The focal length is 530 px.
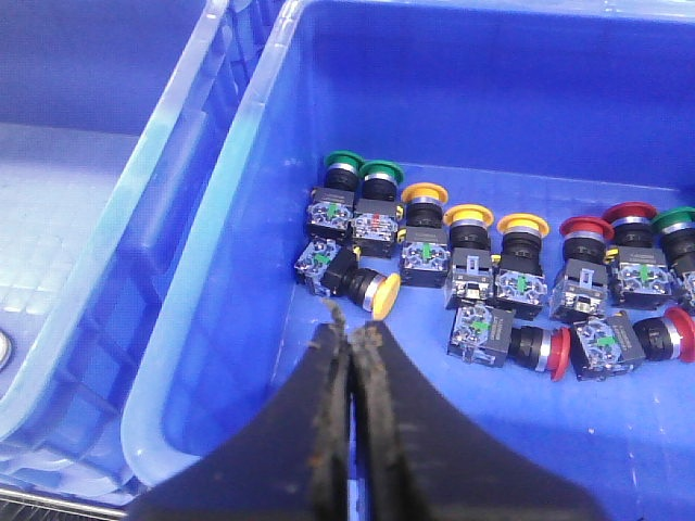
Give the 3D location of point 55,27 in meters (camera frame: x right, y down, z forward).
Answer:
(-0.226, -0.161, 0.414)

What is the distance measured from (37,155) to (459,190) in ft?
1.277

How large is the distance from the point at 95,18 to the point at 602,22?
0.359 meters

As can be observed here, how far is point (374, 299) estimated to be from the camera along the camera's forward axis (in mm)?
379

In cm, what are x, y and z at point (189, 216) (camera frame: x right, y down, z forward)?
(-9.5, -1.2, 31.7)

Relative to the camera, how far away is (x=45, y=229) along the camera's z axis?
45.4 centimetres

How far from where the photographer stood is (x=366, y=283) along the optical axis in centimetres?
38.4

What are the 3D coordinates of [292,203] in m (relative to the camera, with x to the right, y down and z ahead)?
(-0.040, -0.024, 0.385)

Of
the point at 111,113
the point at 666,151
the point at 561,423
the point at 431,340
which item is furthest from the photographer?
the point at 111,113

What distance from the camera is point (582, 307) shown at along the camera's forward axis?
1.216 feet

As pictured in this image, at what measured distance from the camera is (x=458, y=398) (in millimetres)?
366

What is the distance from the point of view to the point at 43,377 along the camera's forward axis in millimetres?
221

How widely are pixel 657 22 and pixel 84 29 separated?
0.406 m

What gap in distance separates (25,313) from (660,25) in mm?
490

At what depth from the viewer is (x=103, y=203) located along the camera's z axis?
1.537ft

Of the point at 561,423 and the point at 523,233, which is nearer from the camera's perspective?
the point at 561,423

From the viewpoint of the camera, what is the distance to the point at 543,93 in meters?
0.397

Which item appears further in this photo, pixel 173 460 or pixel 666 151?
pixel 666 151

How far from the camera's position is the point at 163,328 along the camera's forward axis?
0.229 m

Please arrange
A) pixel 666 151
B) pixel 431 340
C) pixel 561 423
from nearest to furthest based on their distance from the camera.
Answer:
pixel 561 423, pixel 431 340, pixel 666 151

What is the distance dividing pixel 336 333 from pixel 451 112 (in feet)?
1.129

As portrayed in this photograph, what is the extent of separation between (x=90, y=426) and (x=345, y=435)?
0.220m

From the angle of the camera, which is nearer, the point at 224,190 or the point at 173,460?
the point at 173,460
